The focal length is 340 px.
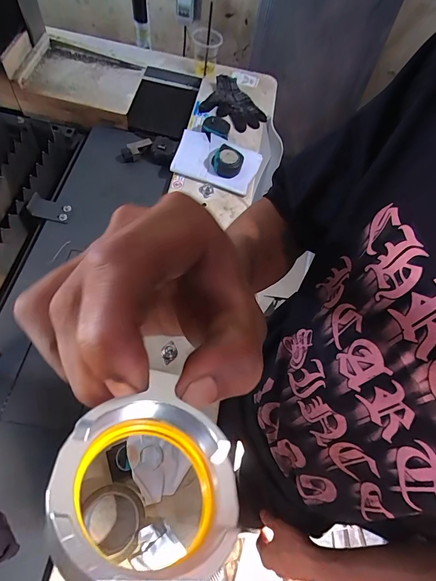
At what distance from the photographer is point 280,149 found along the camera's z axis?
1.061m

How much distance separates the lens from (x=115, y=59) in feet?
3.287

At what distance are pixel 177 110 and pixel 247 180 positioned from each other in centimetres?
38.5

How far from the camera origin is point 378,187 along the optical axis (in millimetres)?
290

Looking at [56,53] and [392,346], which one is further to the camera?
[56,53]

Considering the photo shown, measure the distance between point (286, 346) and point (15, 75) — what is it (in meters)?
1.029

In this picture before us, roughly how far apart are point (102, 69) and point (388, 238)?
105.5cm

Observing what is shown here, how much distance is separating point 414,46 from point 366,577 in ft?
8.124

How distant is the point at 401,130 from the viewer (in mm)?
264

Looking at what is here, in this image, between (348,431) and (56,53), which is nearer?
(348,431)

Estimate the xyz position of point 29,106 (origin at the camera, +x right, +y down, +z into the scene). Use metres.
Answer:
(-0.523, -0.511, 0.934)

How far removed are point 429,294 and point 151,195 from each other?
2.570ft

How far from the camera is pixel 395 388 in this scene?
275 mm

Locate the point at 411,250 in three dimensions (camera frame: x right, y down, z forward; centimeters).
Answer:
(14.5, -3.0, 25.2)

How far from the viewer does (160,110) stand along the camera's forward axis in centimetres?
100.4

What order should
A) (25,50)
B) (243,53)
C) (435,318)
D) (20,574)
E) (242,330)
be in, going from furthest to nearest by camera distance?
(243,53) > (25,50) > (20,574) > (435,318) > (242,330)

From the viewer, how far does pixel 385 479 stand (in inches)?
11.83

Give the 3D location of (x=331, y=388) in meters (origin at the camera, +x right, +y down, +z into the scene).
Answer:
(0.111, 0.096, 0.329)

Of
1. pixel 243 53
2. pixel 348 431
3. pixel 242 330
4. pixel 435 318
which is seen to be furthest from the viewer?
pixel 243 53

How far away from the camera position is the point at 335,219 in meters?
0.335

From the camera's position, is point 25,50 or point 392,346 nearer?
point 392,346

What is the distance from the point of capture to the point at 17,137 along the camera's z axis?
35.40 inches

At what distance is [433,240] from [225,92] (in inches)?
39.45
